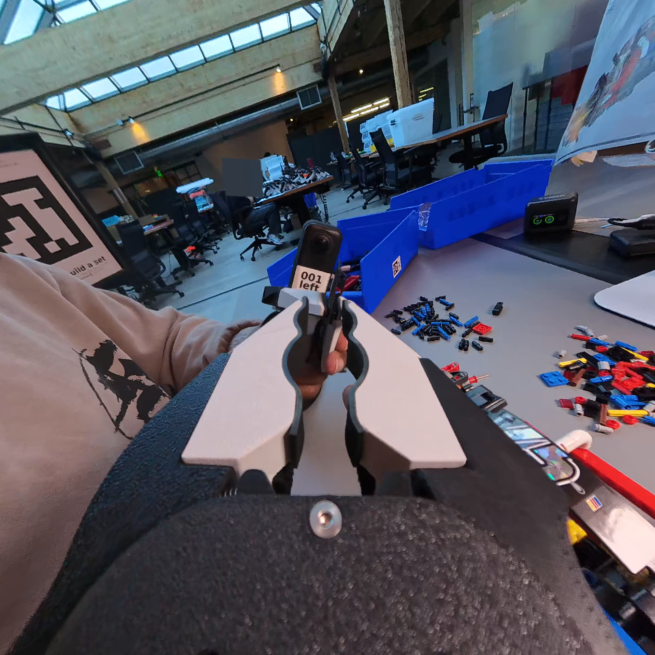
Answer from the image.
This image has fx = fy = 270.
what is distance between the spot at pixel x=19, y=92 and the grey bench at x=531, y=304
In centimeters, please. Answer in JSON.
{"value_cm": 625.4}
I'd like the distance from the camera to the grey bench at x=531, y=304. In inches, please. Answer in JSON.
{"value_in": 14.5}
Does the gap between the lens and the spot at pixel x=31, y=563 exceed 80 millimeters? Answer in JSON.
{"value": true}
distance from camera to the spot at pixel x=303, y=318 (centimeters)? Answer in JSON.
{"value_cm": 12.3}
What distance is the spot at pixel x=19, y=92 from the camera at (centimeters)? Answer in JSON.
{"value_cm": 363.8}
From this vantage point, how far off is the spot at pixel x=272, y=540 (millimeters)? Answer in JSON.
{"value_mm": 47}
